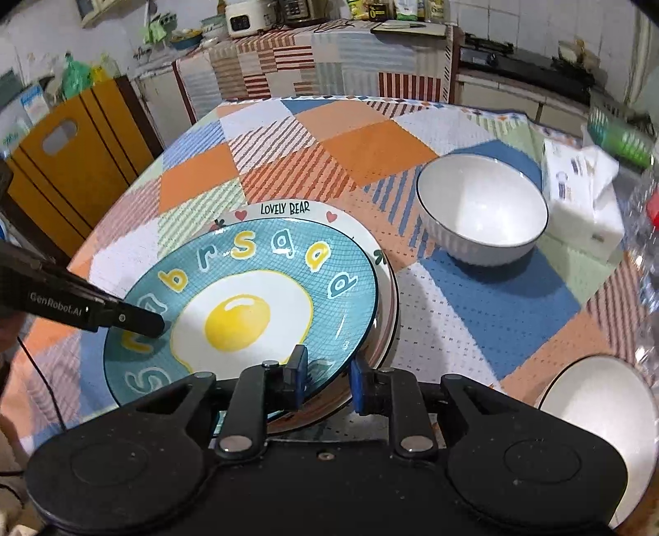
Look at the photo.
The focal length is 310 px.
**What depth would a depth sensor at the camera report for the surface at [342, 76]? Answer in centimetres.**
104.7 centimeters

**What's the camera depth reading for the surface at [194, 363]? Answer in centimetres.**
19.1 centimeters

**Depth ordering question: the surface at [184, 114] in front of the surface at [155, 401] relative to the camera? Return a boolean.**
false

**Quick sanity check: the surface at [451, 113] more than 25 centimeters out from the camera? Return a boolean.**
true

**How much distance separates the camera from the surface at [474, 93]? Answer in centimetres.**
90.5 centimeters

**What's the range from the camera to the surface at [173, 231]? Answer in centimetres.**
33.9 centimeters

